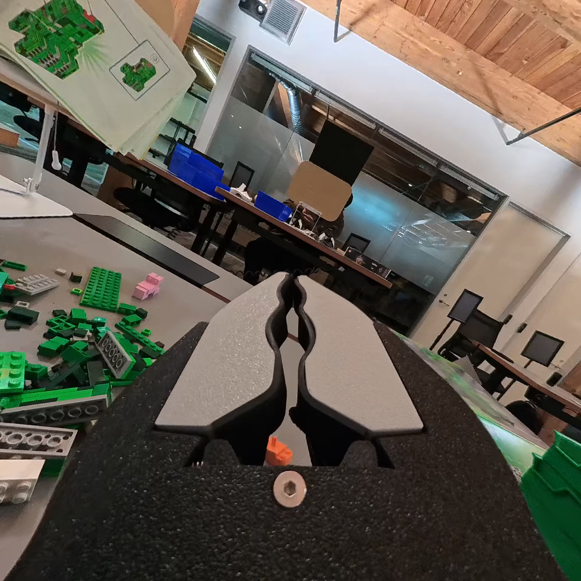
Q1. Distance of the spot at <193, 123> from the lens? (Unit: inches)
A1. 154.4 in

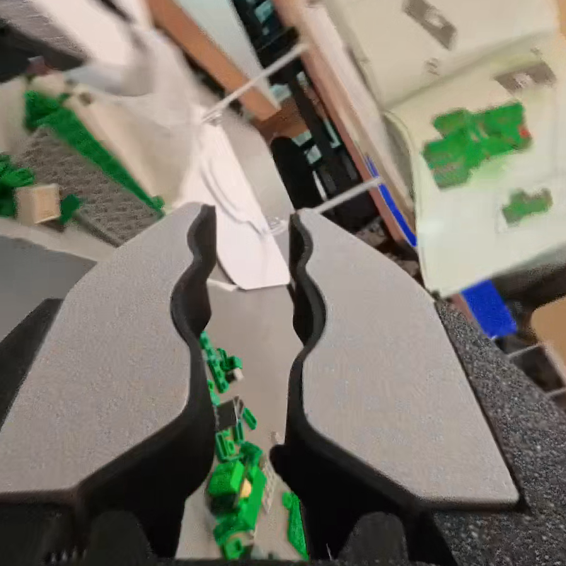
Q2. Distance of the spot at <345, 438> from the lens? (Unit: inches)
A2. 2.8 in

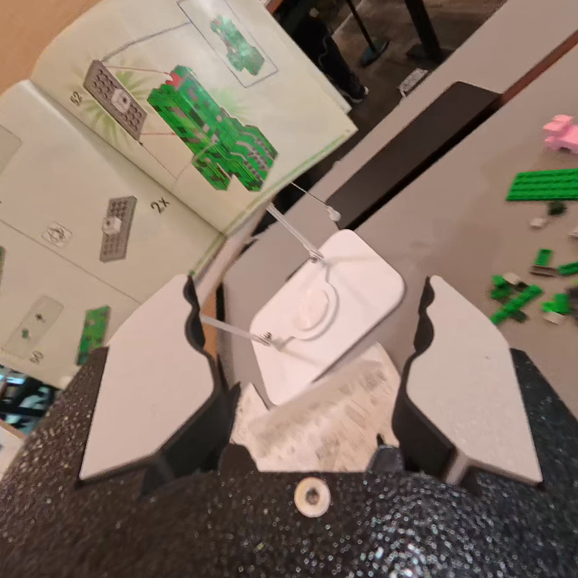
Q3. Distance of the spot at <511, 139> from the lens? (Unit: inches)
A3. 12.1 in

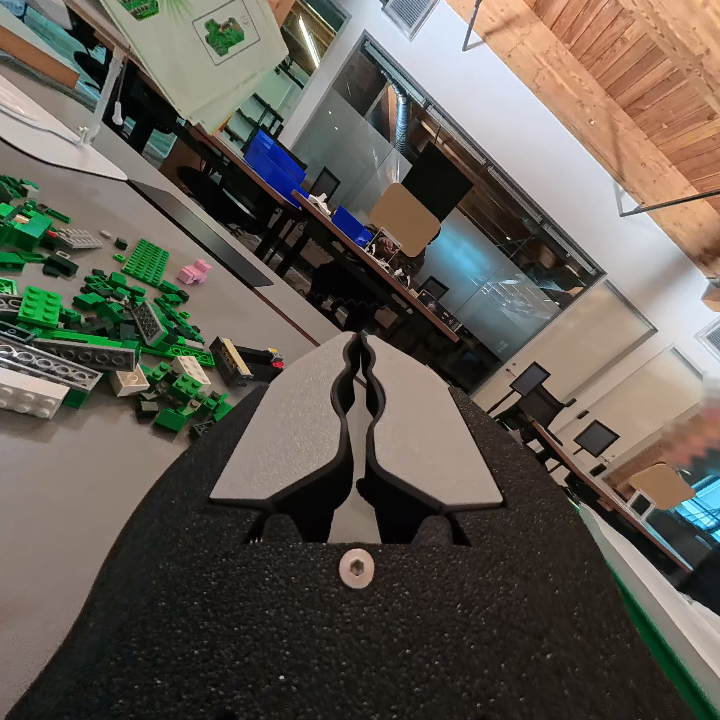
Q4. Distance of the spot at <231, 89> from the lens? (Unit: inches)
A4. 16.1 in

